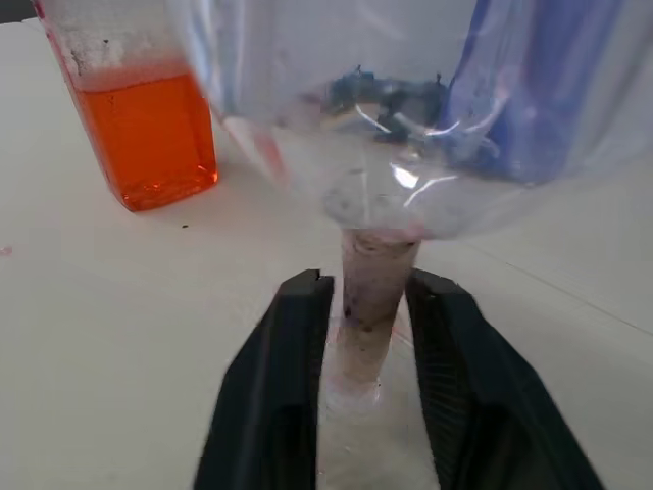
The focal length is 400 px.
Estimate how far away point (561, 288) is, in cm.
18.4
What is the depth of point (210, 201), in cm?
22.3
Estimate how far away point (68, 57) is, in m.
0.16
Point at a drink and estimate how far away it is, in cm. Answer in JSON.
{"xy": [150, 133], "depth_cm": 19.3}
